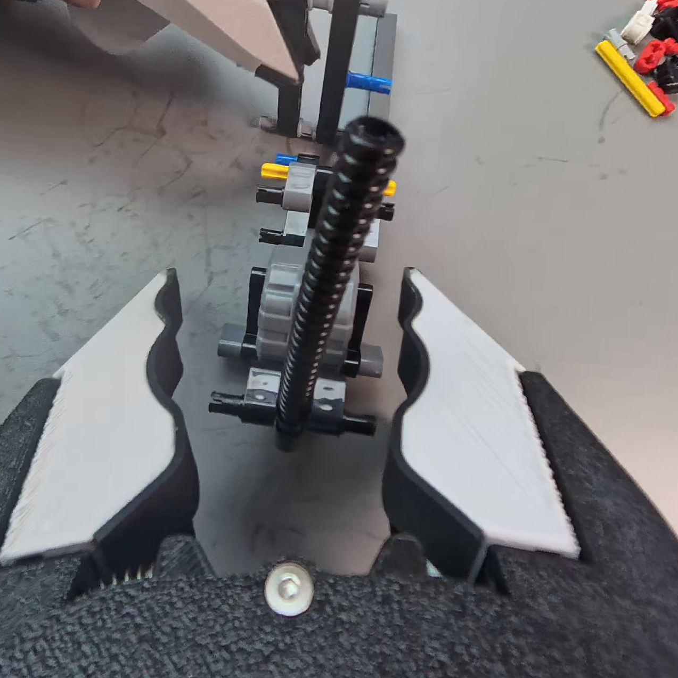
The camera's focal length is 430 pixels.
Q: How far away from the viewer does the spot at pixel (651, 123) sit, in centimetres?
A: Estimated at 18.9 cm.
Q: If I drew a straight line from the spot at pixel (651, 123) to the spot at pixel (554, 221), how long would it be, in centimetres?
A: 6.4 cm
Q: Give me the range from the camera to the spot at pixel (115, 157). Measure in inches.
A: 6.3 in or so.
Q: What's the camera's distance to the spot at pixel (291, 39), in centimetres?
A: The camera is 13.2 cm from the spot at pixel (291, 39).
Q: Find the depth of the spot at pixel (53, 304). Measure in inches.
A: Close to 5.9 in.
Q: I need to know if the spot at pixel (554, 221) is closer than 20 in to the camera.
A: Yes.
